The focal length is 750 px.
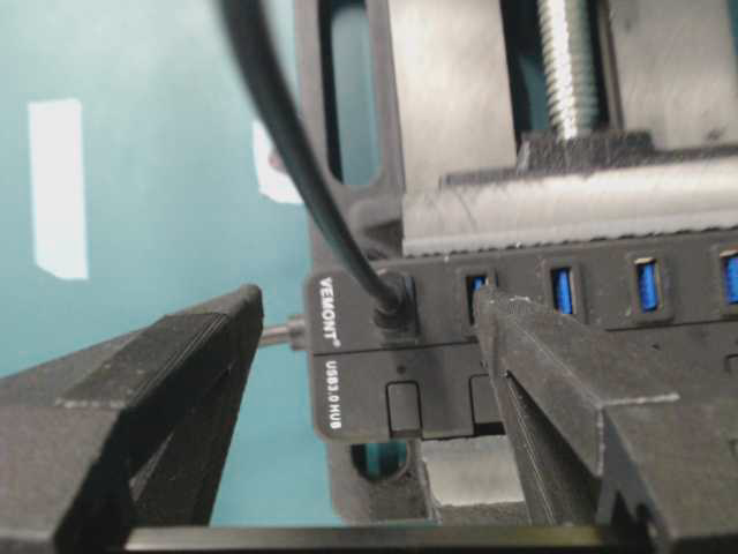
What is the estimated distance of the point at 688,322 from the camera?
183mm

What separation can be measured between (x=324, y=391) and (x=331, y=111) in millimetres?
107

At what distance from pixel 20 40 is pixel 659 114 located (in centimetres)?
21.7

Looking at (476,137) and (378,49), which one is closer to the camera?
(476,137)

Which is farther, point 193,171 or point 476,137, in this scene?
point 193,171

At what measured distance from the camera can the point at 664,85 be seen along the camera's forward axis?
216 millimetres

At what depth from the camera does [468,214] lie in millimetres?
191

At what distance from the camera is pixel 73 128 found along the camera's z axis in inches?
10.26

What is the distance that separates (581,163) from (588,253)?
0.025 m

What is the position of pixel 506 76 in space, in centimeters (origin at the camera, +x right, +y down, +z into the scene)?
(4.2, -6.2, 22.0)

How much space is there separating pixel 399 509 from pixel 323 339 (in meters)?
0.069

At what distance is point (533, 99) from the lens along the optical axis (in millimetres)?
246

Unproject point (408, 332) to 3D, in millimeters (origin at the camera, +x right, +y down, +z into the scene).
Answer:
(11, 12, 186)

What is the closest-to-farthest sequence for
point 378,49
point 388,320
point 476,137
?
point 388,320, point 476,137, point 378,49

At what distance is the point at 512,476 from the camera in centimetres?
18.3

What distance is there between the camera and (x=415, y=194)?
0.193m

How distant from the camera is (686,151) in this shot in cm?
19.3

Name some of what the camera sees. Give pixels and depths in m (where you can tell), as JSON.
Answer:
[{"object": "USB", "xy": [394, 302]}, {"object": "fixed hub", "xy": [359, 382], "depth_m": 0.187}]
